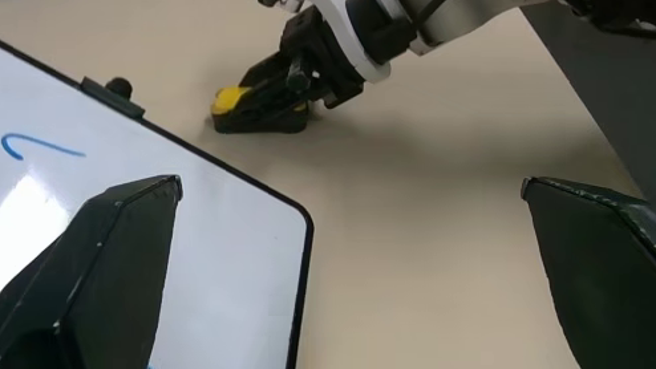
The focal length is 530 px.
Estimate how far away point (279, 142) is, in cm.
39.3
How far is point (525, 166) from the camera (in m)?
0.350
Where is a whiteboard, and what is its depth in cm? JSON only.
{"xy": [245, 292], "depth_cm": 23.8}
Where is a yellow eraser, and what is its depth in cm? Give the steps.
Position in the image: (229, 96)
Edge pixels: (213, 115), (236, 87)
Size in the image = √((236 − 213)² + (115 − 87)²) = 36 px
Real size ≈ 2.7 cm
Distance = focal length × real size / size in the image = 530 × 2.7 / 36 = 39.8 cm
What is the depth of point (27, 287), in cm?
6.2
